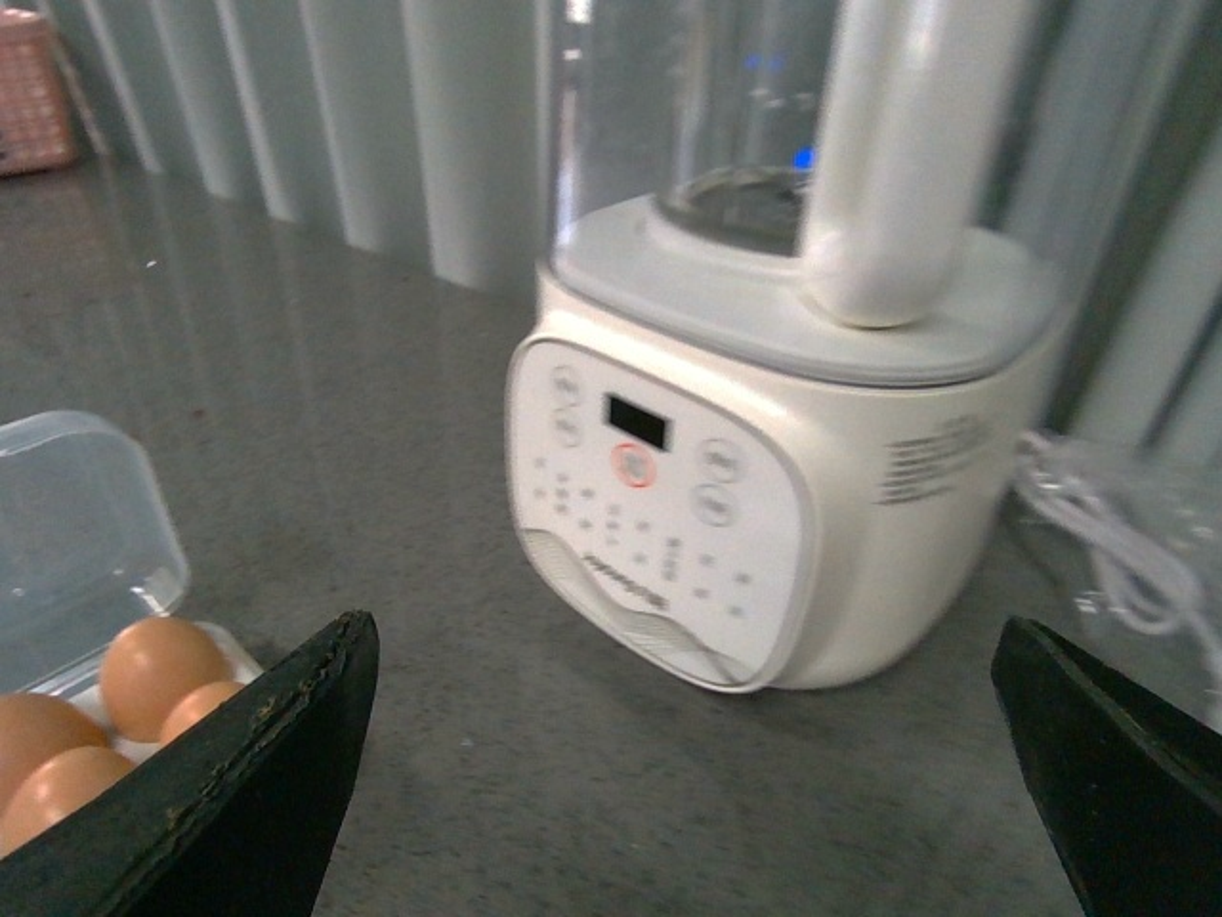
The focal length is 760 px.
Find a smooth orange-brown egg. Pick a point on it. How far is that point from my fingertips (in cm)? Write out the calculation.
Where the fingertips would meet: at (671, 638), depth ≈ 10.0 cm
Smooth orange-brown egg: at (163, 658), depth ≈ 32.5 cm
Ahead = object depth - fingertip depth = 32.5 - 10.0 = 22.5 cm
Right of the fingertips ≈ -20.1 cm
Down from the fingertips ≈ 6.0 cm
Distance = sqrt(ahead^2 + right^2 + down^2) = sqrt(22.5^2 + (-20.1)^2 + 6.0^2) = 30.8 cm
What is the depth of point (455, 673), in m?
0.405
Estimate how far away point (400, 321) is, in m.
0.805
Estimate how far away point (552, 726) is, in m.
0.380
